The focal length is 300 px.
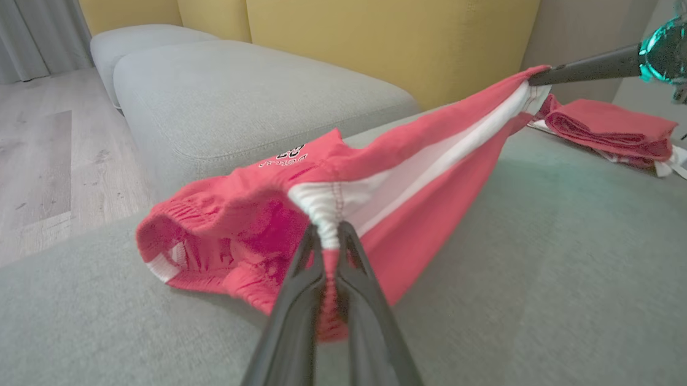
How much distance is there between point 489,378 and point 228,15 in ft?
5.830

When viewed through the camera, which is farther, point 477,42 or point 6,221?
point 6,221

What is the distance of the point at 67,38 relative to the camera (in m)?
2.406

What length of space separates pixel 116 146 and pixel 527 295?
154.4cm

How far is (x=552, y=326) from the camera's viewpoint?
0.176 metres

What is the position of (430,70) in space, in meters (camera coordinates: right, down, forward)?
(0.204, -0.289, 0.728)

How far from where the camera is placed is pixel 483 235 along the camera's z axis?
237 millimetres

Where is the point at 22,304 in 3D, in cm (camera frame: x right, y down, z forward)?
(-22.8, 7.9, 18.8)

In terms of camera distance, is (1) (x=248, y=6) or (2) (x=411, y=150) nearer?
(2) (x=411, y=150)

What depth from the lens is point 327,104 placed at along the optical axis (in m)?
0.604

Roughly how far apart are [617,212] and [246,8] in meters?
1.560

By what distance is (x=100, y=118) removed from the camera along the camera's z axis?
1.511 m

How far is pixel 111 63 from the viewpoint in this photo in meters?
1.268

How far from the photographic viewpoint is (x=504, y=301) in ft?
0.622

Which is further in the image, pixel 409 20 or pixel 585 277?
pixel 409 20

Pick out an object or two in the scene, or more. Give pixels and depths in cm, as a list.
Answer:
- yellow backrest (390, 27): 77.2 cm

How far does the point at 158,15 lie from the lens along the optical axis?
6.775ft

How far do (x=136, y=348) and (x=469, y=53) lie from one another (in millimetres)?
767
